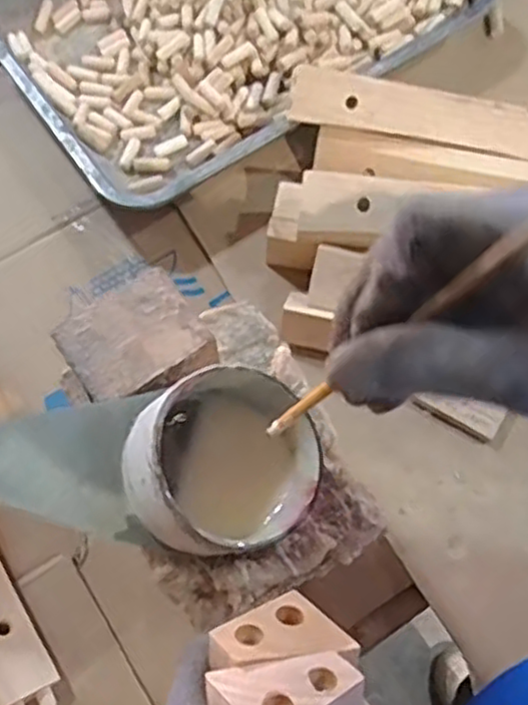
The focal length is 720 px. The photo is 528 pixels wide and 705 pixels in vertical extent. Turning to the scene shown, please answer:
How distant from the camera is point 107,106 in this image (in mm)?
646

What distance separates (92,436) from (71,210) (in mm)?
328

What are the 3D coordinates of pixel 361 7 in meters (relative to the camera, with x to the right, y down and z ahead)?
(0.086, -0.308, 0.682)

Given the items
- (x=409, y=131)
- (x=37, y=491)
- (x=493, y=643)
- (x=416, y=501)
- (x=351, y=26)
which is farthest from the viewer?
(x=351, y=26)

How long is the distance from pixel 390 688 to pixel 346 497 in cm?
94.3

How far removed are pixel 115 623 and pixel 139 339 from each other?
9.00 inches

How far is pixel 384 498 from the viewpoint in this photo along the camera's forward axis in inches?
19.96

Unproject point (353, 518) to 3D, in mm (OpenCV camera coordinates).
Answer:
(45, 85, 365)

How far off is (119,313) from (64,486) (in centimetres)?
9.5

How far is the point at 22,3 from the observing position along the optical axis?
677mm

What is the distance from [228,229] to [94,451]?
0.31 meters

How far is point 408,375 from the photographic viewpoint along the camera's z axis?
0.23 m

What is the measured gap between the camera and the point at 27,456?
31.8 centimetres

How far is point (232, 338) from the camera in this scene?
0.41 meters

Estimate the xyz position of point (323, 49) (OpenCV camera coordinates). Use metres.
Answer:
(0.049, -0.258, 0.646)

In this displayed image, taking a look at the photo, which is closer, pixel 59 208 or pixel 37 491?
pixel 37 491

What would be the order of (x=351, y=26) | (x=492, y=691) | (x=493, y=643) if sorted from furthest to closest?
(x=351, y=26) > (x=493, y=643) > (x=492, y=691)

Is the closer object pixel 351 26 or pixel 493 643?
pixel 493 643

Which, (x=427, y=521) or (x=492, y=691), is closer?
(x=492, y=691)

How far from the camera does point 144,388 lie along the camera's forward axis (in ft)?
1.16

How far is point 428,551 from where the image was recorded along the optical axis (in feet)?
1.60

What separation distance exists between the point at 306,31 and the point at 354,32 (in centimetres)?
4.2

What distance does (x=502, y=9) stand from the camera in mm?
695
